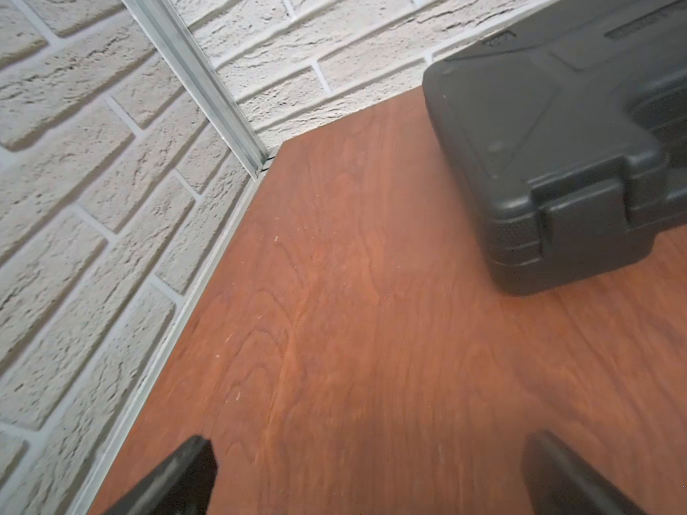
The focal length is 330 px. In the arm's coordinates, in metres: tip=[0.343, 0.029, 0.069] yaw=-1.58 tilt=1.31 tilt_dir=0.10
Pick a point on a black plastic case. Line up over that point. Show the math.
Black plastic case: at (655, 104)
Where the gripper would land: (432, 499)
Offset right in the image ≈ 0.136 m
Offset up in the image ≈ 0.116 m
Image right, in the arm's axes = (cos(yaw), sin(yaw)) = (cos(-1.58), sin(-1.58)) = (-0.009, -1.000)
Image up, in the arm's axes = (-sin(yaw), cos(yaw)) = (1.000, -0.009)
Move = offset right * image right + offset up * image up = 0.136 * (-0.009, -1.000) + 0.116 * (1.000, -0.009) = (0.115, -0.137) m
Target = tip + move = (0.343, 0.029) + (0.115, -0.137) = (0.458, -0.108) m
Distance to move = sqrt(0.115^2 + (-0.137)^2) = 0.179 m
Lined up already (within 0.02 m)? 0.179 >= 0.02, so no
